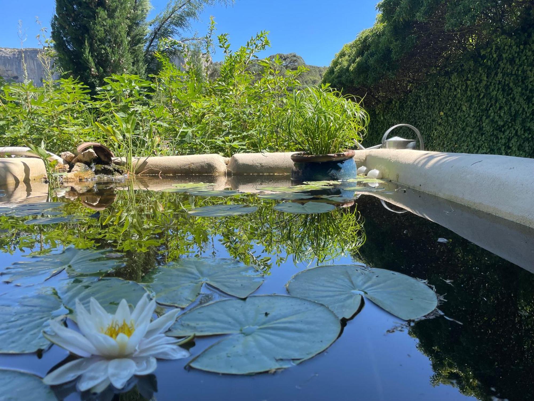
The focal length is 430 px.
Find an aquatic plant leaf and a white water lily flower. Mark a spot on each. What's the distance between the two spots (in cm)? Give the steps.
Aquatic plant leaf: at (258, 332), depth ≈ 40.0 cm
White water lily flower: at (113, 344), depth ≈ 36.6 cm
Gap across the image ≈ 12.4 cm
Depth gap = 40.0 − 36.6 = 3.4 cm
Straight-line distance = √(gap across the image² + depth gap²) = √(12.4² + 3.4²) = 12.9 cm
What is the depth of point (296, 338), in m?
0.397
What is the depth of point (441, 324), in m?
0.416
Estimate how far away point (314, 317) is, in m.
0.416
